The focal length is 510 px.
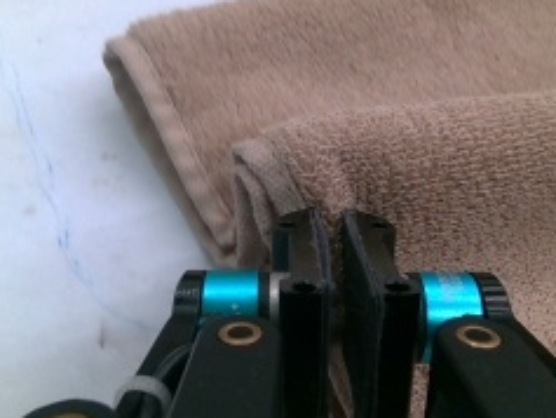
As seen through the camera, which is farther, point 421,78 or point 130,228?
point 421,78

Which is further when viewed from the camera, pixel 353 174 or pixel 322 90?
pixel 322 90

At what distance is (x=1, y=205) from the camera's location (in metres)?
0.134

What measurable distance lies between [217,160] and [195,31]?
0.047 meters

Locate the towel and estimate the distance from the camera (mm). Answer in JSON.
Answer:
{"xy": [543, 125], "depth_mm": 117}

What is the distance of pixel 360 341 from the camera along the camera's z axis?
0.271 ft

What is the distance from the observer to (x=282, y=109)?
0.497ft

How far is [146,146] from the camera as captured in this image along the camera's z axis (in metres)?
0.148

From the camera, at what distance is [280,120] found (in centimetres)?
14.8

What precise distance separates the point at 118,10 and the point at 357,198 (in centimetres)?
13.0

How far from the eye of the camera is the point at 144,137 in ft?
0.485

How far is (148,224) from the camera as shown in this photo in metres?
0.136

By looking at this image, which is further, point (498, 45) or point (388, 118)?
point (498, 45)

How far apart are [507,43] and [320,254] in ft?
0.486

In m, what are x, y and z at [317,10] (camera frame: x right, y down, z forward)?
(0.013, -0.066, 0.171)

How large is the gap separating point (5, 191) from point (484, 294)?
121 millimetres

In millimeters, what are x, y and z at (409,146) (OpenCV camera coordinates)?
(27, -13, 105)

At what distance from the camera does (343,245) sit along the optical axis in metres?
0.095
